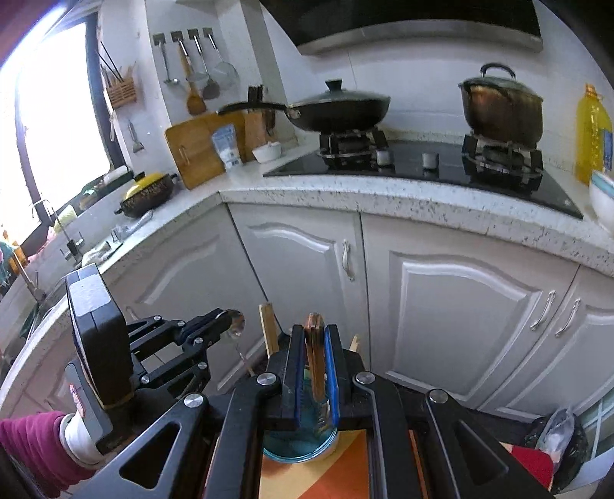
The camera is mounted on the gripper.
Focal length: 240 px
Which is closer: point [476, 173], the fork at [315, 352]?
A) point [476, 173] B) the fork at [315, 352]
B) the fork at [315, 352]
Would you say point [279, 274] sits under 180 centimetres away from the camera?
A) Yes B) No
A) Yes
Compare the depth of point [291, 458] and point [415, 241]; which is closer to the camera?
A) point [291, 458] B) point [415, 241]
A) point [291, 458]
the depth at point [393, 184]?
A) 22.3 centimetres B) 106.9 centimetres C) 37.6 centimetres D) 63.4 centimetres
C) 37.6 centimetres
